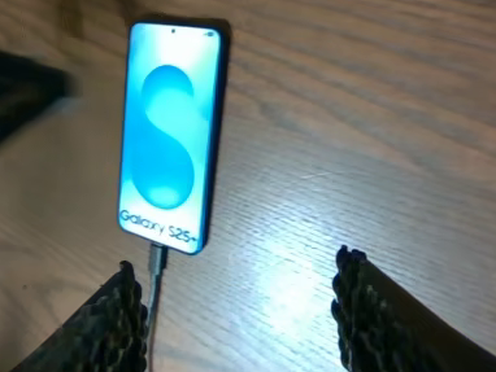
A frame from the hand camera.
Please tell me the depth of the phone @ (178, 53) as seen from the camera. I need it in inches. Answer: 11.0 in.
